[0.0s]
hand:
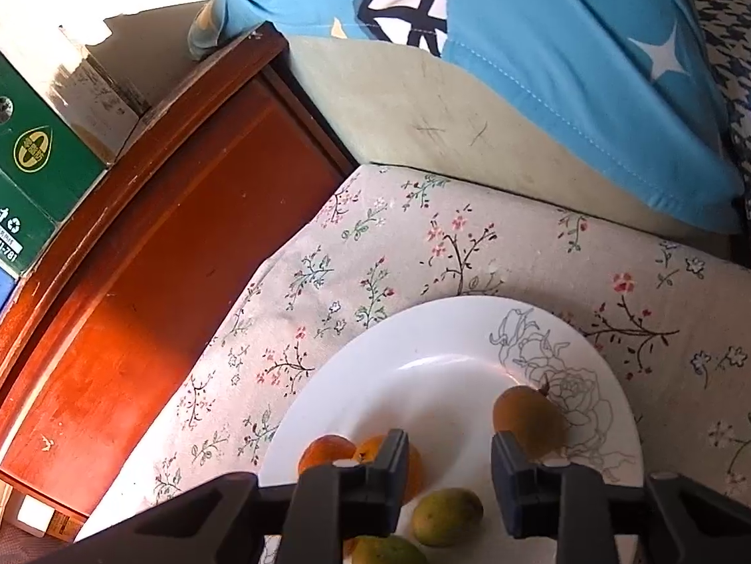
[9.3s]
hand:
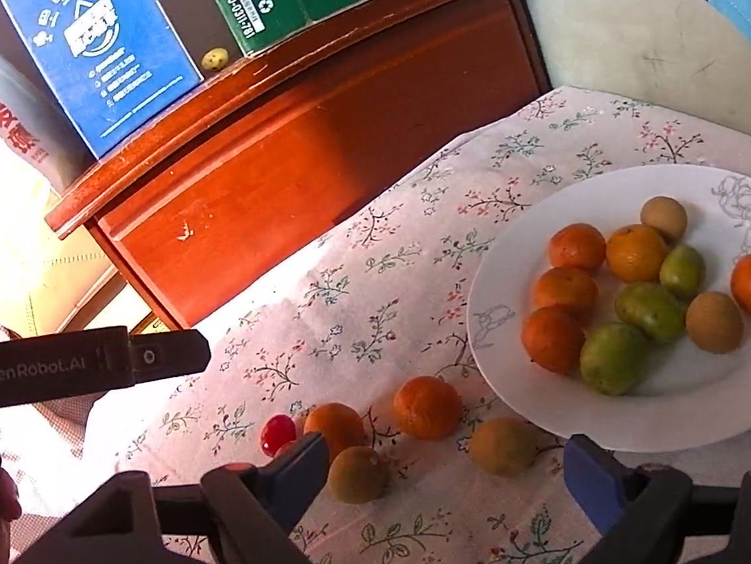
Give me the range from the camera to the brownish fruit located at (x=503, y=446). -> approximately 20.5 centimetres
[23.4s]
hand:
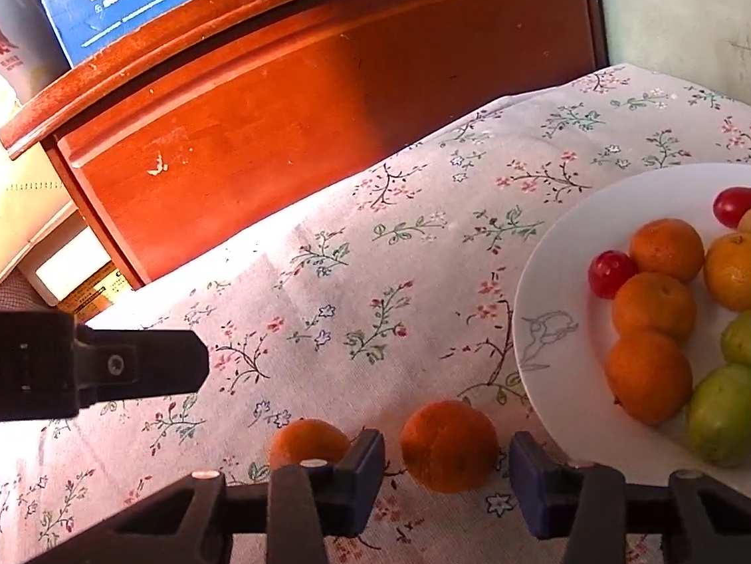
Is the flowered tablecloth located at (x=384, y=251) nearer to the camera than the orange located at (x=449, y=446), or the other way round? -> the orange
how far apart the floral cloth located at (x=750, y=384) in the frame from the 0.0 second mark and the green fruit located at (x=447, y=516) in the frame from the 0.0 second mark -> approximately 13.0 centimetres
